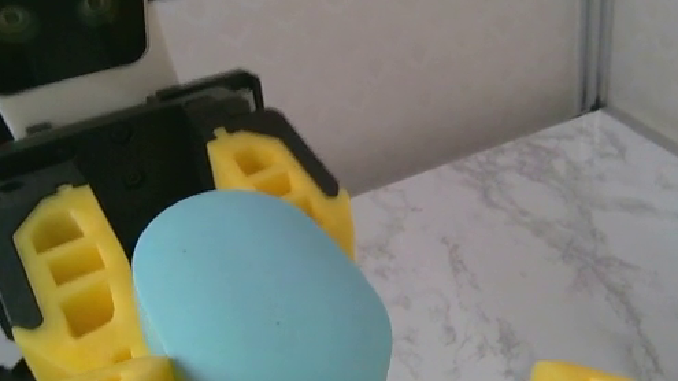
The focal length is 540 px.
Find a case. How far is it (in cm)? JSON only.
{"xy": [262, 330], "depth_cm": 9.5}
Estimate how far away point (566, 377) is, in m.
0.081
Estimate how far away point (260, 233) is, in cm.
11.2
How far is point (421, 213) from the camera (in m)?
0.714
